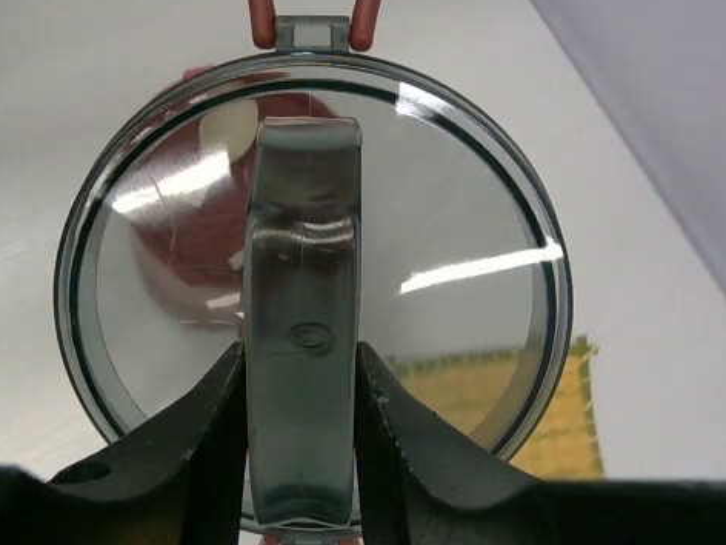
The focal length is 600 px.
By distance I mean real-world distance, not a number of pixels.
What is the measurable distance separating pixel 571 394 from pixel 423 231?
0.46 m

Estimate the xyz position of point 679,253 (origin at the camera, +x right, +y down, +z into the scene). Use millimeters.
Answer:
(337, -21, 669)

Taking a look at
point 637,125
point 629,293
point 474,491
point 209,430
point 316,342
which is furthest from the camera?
point 637,125

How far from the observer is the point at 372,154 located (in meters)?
0.15

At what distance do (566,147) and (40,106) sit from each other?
1.708 ft

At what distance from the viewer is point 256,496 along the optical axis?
0.426 feet

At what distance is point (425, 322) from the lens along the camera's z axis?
176mm

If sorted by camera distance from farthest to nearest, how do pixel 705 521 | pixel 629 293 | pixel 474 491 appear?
pixel 629 293
pixel 474 491
pixel 705 521

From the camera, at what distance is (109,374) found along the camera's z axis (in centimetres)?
17.1

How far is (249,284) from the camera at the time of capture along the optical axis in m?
0.12

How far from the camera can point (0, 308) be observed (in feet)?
1.46

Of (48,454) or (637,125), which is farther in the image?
(637,125)

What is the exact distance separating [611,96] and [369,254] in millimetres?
620

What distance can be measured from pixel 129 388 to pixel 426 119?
0.11 meters

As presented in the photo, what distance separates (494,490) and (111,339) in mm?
132

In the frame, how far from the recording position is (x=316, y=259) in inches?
4.73

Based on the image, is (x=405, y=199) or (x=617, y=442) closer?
(x=405, y=199)

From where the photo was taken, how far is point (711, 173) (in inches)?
25.35

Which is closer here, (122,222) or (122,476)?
(122,476)

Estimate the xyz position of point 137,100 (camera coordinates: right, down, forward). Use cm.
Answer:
(-20.2, -15.4, 52.3)

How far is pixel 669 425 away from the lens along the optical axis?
0.61 metres

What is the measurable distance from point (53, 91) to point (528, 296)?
1.591 feet

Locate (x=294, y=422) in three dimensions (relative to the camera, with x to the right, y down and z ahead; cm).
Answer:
(-1.5, 3.2, 12.8)
